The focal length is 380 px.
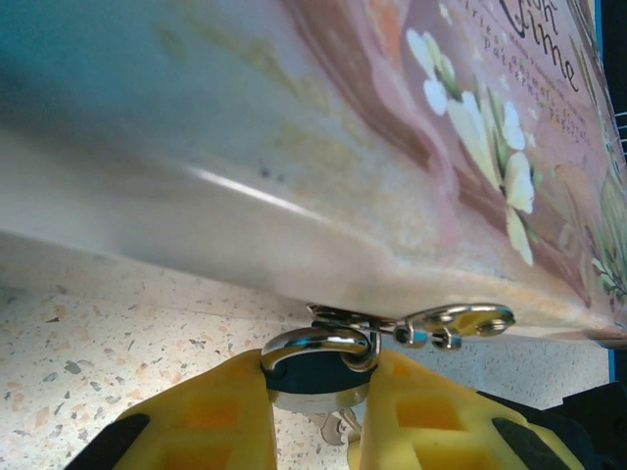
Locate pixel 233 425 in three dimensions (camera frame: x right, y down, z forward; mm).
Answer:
(-13, 31, 61)

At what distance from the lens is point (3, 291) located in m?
0.107

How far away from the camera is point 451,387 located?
72mm

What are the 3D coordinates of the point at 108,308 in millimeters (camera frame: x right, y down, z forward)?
(-67, 24, 124)

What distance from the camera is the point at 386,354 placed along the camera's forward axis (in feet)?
0.284

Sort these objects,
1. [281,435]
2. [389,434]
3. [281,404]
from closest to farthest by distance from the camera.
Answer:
[389,434], [281,404], [281,435]

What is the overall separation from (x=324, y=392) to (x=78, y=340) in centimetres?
8.5

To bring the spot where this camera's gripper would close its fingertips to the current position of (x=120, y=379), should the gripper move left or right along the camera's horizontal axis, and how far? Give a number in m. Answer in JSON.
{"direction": "left", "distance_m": 0.065}

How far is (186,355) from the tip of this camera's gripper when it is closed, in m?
0.068

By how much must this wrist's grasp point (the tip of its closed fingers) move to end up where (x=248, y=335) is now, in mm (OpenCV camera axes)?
(-28, 7, 63)

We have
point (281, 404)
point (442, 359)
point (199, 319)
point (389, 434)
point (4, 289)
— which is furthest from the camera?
point (442, 359)

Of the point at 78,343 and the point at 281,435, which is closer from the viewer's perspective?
the point at 78,343

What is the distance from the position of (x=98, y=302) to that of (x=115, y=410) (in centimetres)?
3.6

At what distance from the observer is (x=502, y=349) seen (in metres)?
0.298

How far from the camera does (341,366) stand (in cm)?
8.2

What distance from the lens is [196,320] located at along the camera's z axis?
14.3 cm

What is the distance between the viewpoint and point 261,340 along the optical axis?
16.0 centimetres

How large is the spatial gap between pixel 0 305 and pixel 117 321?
31 mm

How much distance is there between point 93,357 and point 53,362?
1.1 cm

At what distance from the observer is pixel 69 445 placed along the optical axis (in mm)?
116

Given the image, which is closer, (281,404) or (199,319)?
(281,404)

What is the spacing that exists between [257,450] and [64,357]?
8.6cm

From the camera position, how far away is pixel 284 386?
8.0cm

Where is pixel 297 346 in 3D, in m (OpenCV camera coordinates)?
(-0.003, 0.021, 0.073)

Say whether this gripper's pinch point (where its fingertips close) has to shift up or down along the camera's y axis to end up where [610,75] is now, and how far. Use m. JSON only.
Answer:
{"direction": "up", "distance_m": 0.262}

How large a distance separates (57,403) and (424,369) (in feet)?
0.358
